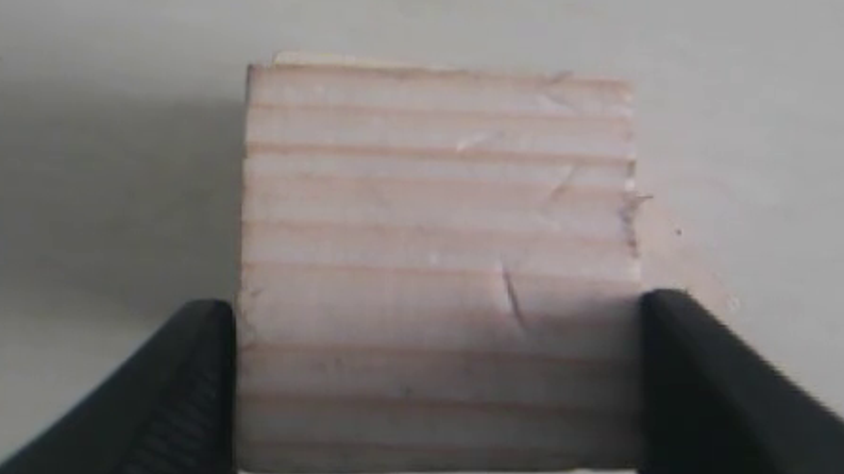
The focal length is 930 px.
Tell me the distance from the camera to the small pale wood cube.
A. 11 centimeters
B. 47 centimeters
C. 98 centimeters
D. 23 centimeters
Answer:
A. 11 centimeters
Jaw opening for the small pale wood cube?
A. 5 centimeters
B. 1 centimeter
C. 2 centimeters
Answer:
A. 5 centimeters
